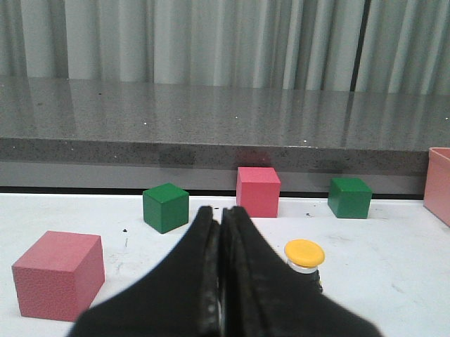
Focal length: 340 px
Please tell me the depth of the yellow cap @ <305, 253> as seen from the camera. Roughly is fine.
0.33 m
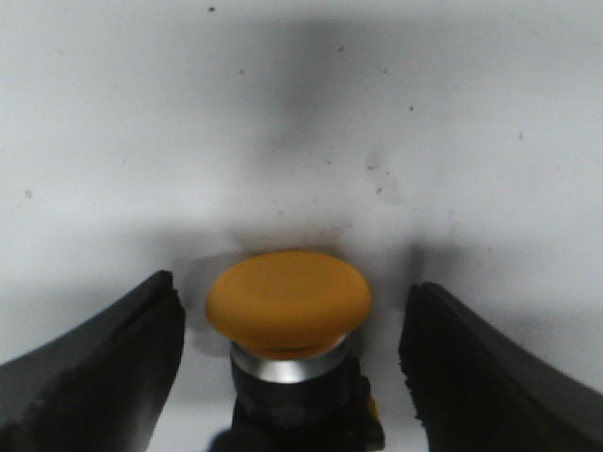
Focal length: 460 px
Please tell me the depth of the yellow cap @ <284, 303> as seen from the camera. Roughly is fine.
0.10 m
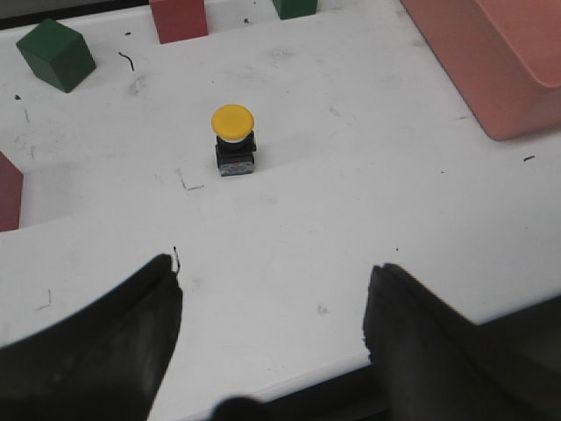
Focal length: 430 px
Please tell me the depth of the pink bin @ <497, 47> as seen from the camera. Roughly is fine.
0.43 m
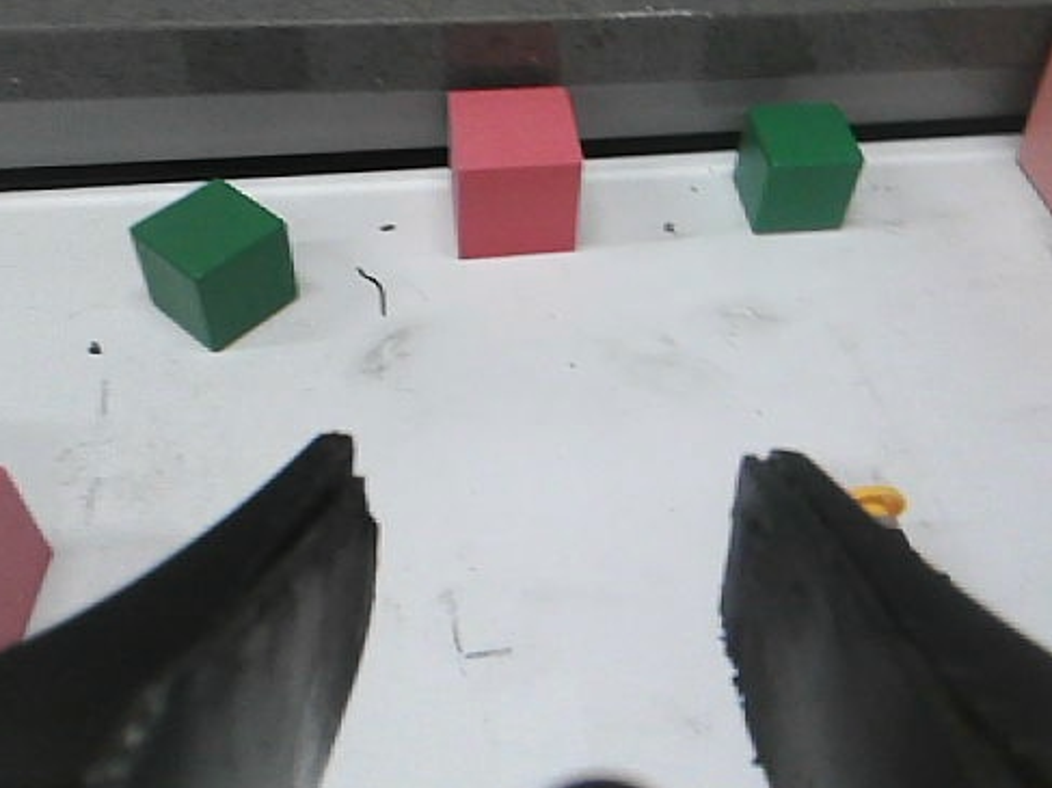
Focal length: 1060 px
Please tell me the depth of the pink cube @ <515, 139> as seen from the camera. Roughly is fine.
0.50 m
